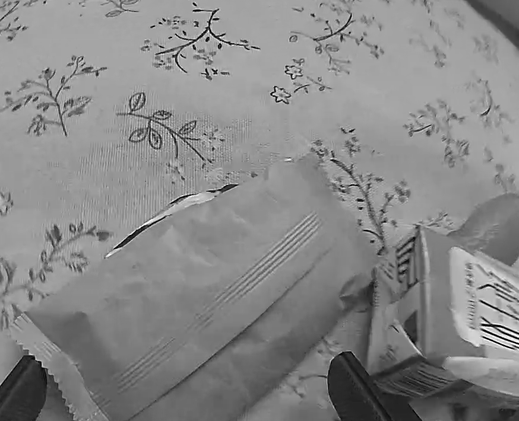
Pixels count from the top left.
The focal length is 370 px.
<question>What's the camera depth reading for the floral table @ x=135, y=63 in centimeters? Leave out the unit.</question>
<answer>15.5</answer>
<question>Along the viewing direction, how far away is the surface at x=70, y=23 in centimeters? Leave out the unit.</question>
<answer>15.7</answer>
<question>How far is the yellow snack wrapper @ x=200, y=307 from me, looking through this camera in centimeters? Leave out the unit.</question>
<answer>11.0</answer>
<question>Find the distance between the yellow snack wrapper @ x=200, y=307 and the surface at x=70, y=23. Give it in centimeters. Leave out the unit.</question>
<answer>16.0</answer>
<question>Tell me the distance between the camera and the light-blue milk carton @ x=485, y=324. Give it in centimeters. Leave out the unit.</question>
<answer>10.6</answer>
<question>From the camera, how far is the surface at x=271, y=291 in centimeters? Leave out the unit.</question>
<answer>11.8</answer>
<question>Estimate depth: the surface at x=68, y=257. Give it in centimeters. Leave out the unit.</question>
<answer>11.8</answer>
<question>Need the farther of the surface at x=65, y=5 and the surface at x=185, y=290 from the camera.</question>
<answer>surface at x=65, y=5</answer>
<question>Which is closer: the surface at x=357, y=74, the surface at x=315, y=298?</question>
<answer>surface at x=315, y=298</answer>
